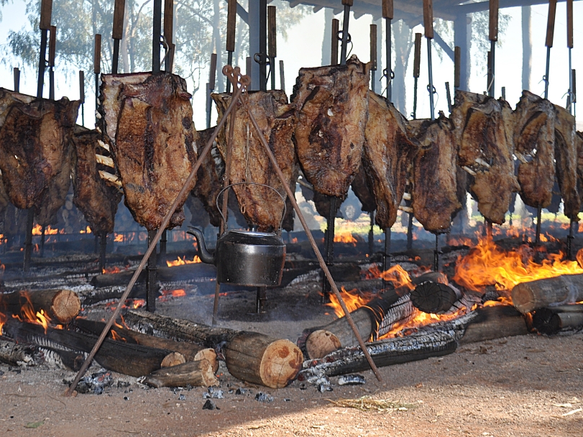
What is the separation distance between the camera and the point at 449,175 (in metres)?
6.77

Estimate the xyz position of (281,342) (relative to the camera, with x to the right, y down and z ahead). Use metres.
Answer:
(-0.07, 0.83, 3.76)

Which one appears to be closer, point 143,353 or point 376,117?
point 143,353

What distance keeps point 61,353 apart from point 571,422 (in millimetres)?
3337

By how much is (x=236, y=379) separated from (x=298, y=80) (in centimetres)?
306

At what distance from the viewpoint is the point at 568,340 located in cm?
506

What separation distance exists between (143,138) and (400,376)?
9.53 ft

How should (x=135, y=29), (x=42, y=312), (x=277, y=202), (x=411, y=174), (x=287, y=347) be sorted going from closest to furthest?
1. (x=287, y=347)
2. (x=42, y=312)
3. (x=277, y=202)
4. (x=411, y=174)
5. (x=135, y=29)

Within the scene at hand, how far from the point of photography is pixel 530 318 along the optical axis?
527 cm

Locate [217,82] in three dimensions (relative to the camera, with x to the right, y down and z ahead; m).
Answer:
(-4.99, -9.15, 37.73)

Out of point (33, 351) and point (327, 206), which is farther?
point (327, 206)

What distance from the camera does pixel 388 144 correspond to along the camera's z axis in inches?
243

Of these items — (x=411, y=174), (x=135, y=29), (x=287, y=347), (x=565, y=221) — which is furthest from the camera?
(x=135, y=29)

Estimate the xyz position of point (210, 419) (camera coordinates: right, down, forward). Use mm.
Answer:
(-457, 1127, 3149)

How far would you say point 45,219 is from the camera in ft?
26.4

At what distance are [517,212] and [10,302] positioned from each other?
113 ft

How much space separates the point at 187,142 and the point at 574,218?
5646mm

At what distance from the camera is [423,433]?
2.92 meters

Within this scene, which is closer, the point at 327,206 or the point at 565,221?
the point at 327,206

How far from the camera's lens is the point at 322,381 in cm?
384

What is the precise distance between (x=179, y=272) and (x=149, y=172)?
1967 mm

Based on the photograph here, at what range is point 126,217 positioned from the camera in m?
14.6

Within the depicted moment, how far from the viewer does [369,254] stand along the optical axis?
8.90m
